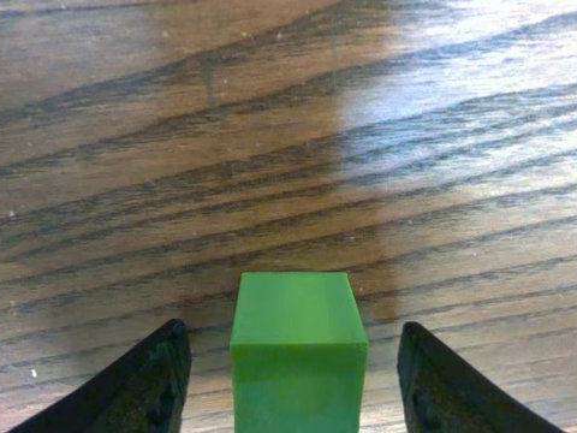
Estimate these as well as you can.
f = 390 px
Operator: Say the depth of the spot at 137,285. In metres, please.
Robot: 0.097 metres
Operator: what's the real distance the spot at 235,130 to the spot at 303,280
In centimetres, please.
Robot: 3.8 centimetres
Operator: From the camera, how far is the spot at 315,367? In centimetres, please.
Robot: 7.5 centimetres
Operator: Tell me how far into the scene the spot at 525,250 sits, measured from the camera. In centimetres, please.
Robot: 9.6 centimetres
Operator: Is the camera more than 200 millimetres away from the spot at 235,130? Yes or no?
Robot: no
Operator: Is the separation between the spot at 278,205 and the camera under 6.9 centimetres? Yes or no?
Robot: no
